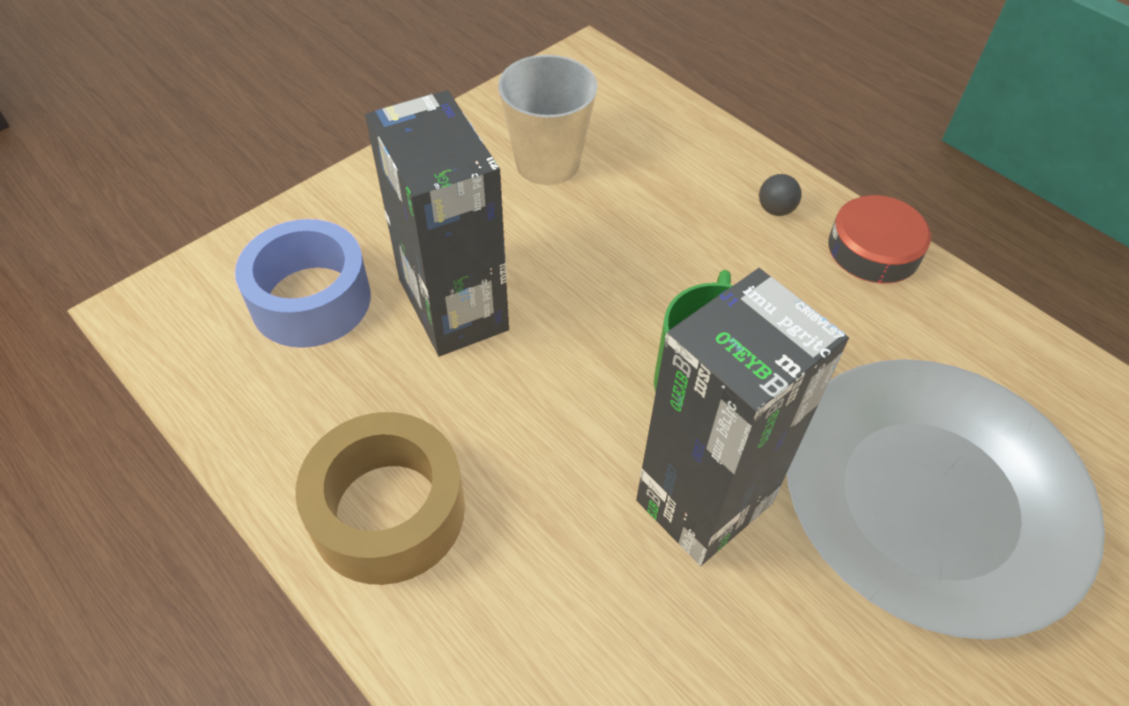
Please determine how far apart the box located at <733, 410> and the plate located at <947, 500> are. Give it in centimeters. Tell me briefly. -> approx 28.0 cm
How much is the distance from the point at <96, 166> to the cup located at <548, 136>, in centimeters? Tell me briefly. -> Best guess: 136.3 cm.
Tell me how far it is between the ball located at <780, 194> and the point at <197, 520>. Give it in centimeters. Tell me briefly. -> Best guess: 99.6 cm.
